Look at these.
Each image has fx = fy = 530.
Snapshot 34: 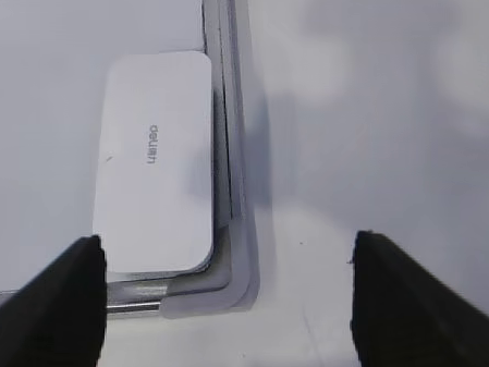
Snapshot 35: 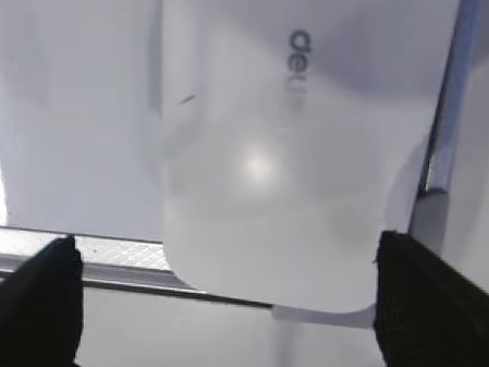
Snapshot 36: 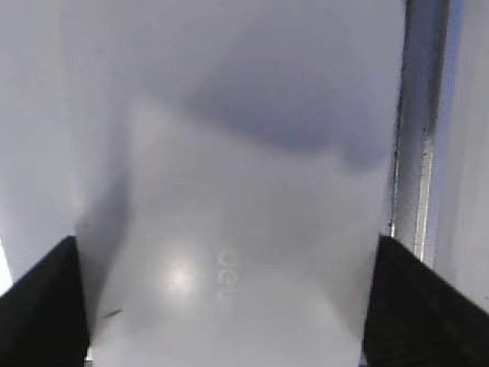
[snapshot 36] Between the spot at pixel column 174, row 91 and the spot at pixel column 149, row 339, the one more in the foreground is the spot at pixel column 174, row 91.
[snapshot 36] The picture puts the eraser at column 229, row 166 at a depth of 10.0 centimeters.
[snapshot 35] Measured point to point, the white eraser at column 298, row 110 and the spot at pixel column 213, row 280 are 5.8 centimeters apart.
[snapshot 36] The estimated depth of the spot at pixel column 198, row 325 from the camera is 11.5 centimeters.
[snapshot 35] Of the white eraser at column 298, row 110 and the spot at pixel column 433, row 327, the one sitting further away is the white eraser at column 298, row 110.
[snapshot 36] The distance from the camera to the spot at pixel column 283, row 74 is 9.5 centimeters.
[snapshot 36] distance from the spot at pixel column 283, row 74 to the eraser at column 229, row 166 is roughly 2.0 centimeters
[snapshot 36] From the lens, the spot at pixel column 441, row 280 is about 9.8 centimeters away.
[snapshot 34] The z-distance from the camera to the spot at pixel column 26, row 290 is 9.3 centimeters.
